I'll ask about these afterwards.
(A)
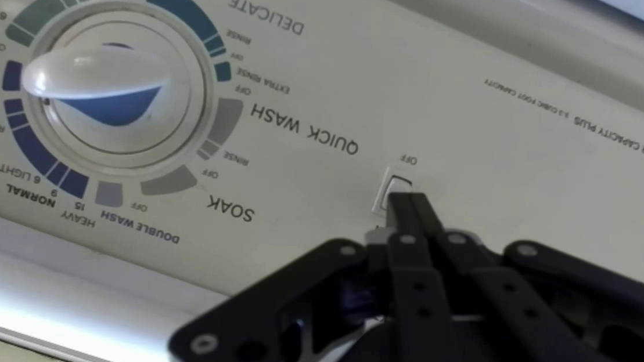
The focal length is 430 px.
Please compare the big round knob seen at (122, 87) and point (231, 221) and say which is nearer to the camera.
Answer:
the big round knob seen at (122, 87)
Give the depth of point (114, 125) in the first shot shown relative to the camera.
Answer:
16.5 centimetres
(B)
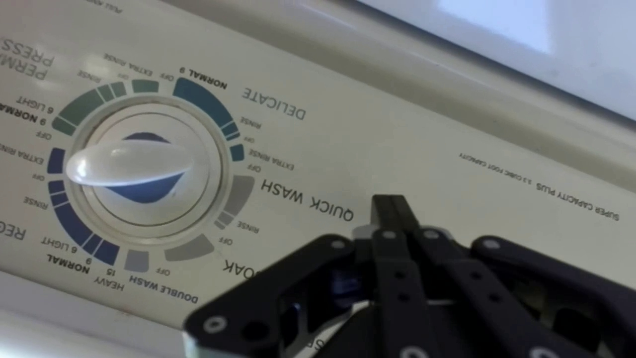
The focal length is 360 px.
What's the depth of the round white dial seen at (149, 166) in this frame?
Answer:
14.3 centimetres
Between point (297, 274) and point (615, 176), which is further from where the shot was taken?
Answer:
point (615, 176)
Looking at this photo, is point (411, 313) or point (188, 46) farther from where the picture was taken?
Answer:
point (188, 46)
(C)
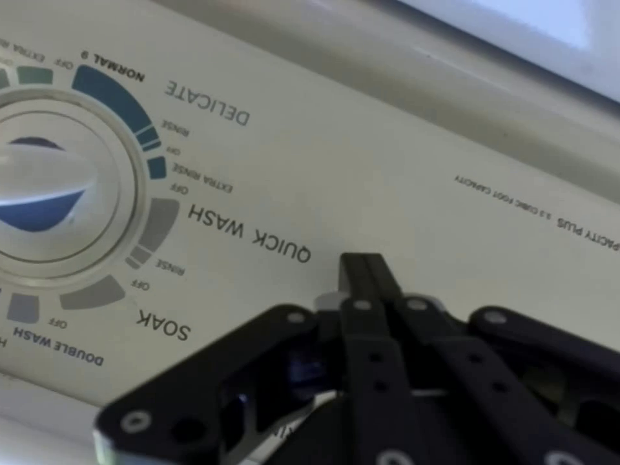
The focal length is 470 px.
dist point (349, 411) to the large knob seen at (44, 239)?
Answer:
12.5 centimetres
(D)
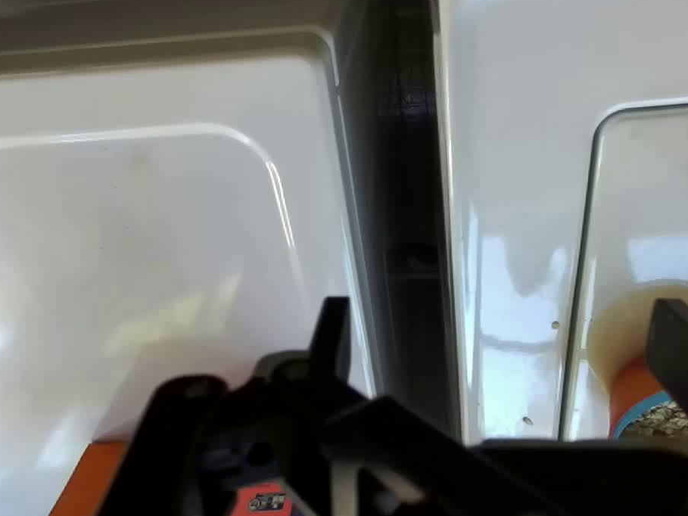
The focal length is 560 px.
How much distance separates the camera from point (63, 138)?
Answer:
38.3 centimetres
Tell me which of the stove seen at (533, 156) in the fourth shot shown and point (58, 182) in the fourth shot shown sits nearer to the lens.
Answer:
the stove seen at (533, 156) in the fourth shot shown
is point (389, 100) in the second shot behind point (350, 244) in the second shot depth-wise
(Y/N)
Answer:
Y
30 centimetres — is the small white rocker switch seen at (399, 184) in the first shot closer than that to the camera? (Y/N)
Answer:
Y
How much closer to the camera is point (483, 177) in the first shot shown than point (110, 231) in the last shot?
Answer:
23.6 centimetres
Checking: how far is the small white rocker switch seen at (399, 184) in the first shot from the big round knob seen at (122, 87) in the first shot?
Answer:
11.3 centimetres
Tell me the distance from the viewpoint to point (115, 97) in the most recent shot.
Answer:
36.0 centimetres
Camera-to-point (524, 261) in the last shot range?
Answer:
39.2 centimetres
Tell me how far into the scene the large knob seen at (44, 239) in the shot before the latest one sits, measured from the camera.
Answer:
15.7 centimetres
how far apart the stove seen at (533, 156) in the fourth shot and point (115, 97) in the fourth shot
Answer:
26.5 centimetres
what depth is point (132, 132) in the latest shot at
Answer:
37.4 centimetres
